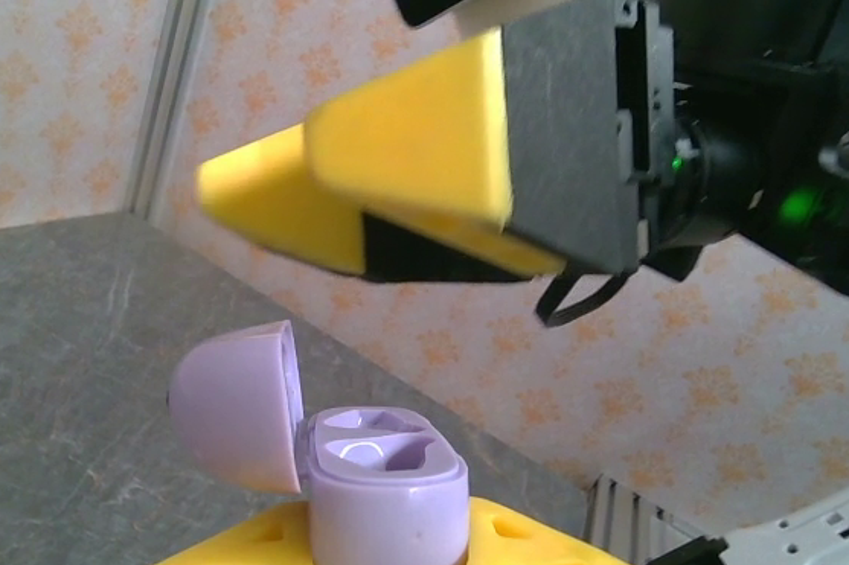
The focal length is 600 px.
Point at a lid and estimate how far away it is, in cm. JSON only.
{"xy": [235, 389], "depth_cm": 7.4}
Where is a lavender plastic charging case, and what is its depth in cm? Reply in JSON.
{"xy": [383, 480], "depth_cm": 6.8}
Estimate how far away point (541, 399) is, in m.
0.721
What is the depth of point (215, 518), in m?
0.446
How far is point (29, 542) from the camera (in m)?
0.373
